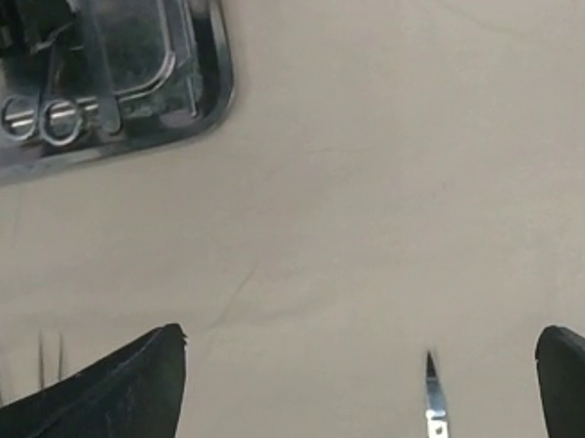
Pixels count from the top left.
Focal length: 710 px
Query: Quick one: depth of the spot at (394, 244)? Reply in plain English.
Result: The spot at (394, 244) is at a depth of 39.7 cm.
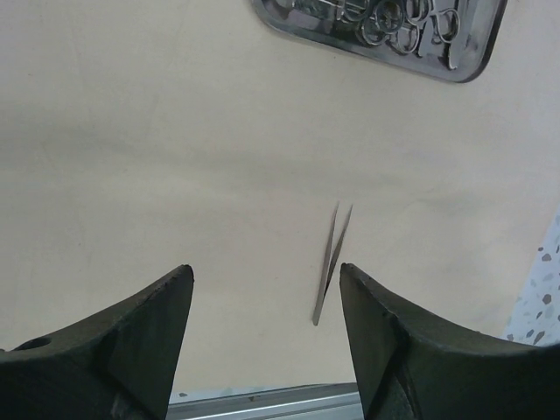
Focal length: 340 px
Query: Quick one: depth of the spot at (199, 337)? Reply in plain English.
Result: The spot at (199, 337) is at a depth of 32.5 cm.
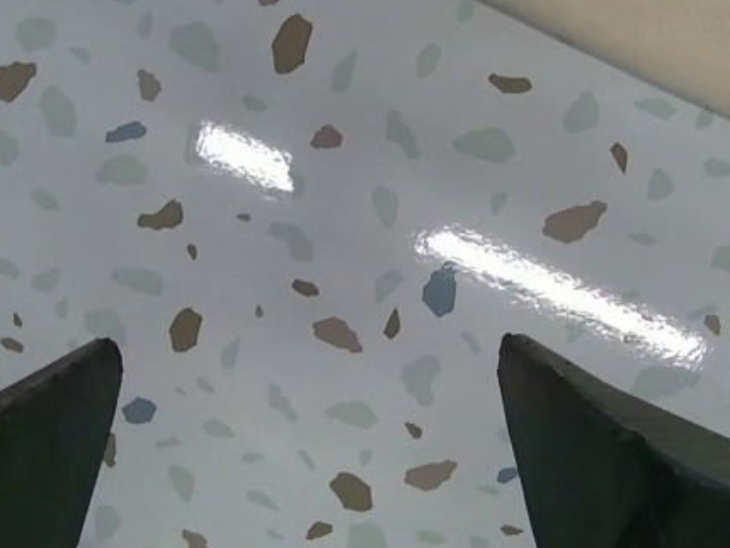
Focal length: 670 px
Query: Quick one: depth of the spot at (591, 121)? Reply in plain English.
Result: The spot at (591, 121) is at a depth of 22.1 cm.
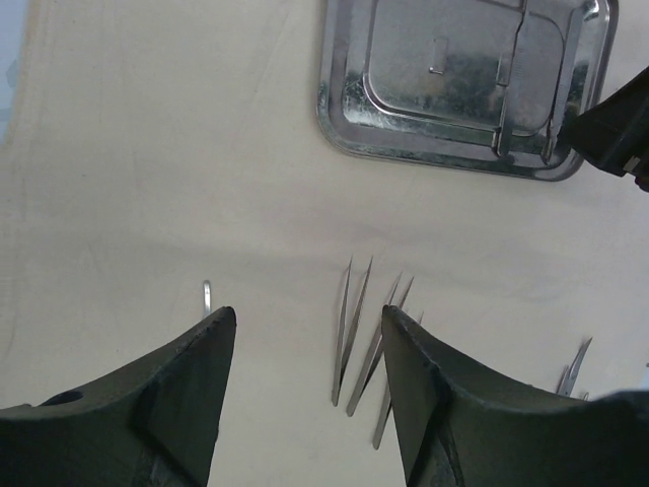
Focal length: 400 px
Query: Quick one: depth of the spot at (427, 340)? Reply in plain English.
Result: The spot at (427, 340) is at a depth of 10.7 cm.
